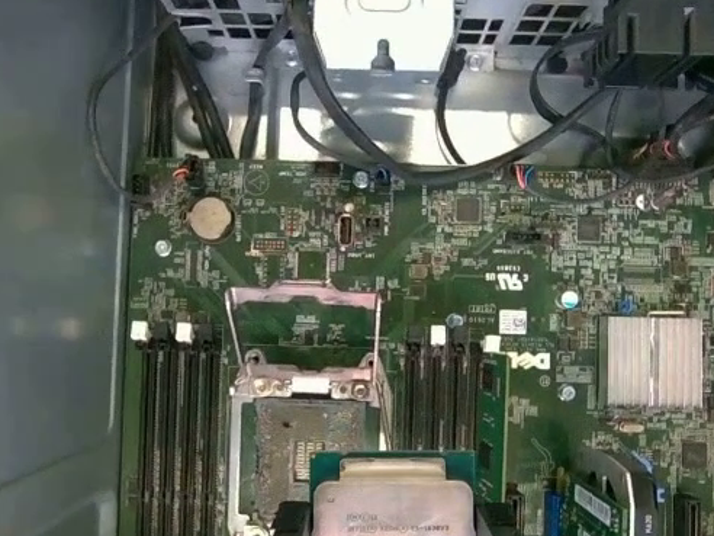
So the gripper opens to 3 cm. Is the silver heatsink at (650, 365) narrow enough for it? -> no
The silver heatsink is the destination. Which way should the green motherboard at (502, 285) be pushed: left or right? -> right
